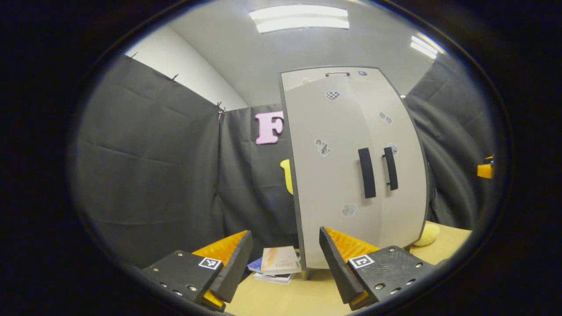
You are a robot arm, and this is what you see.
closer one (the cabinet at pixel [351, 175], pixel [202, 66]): the cabinet at pixel [351, 175]
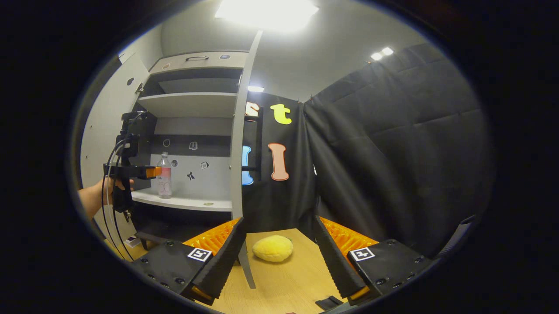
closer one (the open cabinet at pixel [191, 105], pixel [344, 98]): the open cabinet at pixel [191, 105]
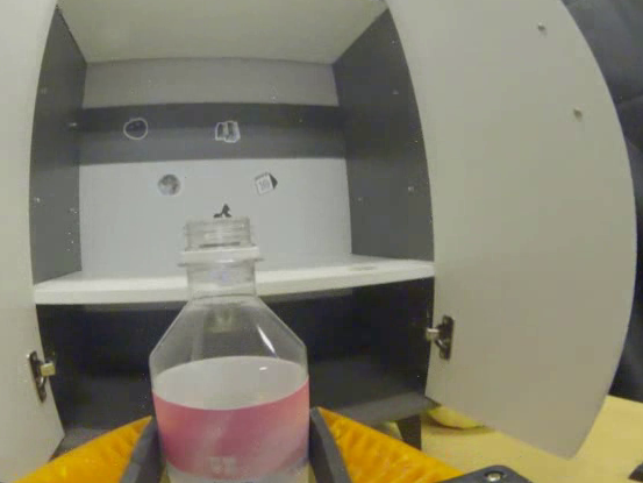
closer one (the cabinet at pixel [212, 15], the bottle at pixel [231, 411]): the bottle
